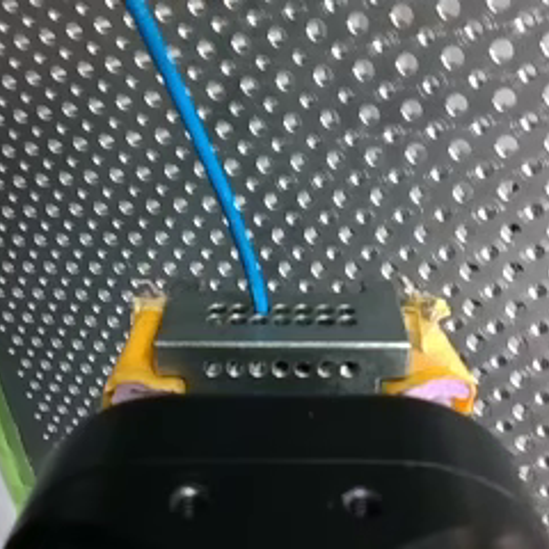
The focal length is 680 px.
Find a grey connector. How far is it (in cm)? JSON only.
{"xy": [277, 348], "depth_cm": 11.2}
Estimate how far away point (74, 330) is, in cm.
48.4
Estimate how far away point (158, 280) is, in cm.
42.7
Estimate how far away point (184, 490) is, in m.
0.07
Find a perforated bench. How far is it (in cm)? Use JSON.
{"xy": [540, 172], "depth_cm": 29.8}
